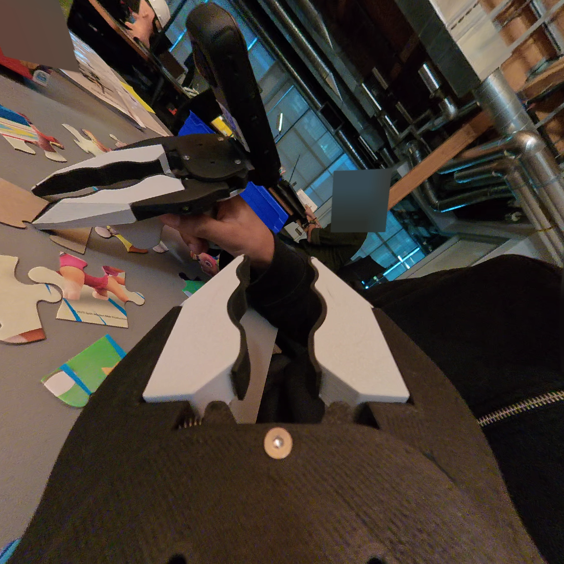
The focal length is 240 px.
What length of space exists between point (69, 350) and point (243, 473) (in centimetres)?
14.0

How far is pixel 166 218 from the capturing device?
203 mm

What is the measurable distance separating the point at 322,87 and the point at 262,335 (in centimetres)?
608.5

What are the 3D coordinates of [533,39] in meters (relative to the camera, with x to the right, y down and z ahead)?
(2.339, -2.249, 2.198)

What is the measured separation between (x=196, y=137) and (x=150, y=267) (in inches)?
5.08

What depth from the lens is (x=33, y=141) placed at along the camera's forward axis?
21.7 centimetres

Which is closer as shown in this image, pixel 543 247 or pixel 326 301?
pixel 326 301

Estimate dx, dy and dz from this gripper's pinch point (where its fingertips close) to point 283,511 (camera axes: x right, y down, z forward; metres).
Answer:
(0.000, 0.054, -0.111)

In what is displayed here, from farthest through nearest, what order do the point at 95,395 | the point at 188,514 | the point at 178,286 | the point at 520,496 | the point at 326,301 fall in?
the point at 178,286 > the point at 520,496 > the point at 326,301 > the point at 95,395 > the point at 188,514

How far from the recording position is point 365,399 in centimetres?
6.3

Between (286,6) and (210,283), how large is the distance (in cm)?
634.4

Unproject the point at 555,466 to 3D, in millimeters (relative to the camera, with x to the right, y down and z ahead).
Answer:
(173, 117, 150)

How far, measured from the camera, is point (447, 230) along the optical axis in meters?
3.815

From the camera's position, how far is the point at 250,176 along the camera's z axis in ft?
0.712

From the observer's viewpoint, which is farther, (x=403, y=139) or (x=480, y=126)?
(x=403, y=139)

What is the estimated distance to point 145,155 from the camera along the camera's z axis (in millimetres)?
199

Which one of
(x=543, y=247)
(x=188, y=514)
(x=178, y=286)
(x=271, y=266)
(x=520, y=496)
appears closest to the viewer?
(x=188, y=514)

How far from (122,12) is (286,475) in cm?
296.8

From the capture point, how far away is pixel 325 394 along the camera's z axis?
0.073 m

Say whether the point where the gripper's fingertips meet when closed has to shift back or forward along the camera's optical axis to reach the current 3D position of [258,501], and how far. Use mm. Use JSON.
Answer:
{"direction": "back", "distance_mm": 110}

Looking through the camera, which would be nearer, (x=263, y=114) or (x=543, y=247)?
(x=263, y=114)

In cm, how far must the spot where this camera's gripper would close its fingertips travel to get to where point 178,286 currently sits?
14.2

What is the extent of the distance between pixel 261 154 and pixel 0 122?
0.736 feet

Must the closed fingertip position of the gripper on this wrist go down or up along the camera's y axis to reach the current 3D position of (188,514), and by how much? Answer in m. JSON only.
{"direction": "down", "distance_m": 0.055}

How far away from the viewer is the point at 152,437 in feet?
0.178

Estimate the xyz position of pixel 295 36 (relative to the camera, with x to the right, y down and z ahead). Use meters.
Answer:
(0.243, -4.460, 4.300)

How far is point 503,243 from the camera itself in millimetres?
2829
